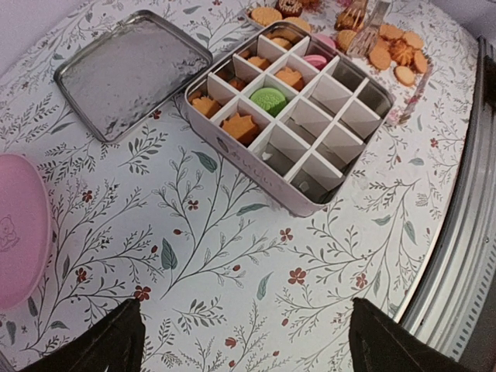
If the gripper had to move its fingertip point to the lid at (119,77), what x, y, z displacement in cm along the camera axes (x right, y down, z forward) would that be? (-17.1, -19.3, 21.8)
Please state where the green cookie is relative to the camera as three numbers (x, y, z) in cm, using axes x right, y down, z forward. (2.6, -9.1, 27.6)
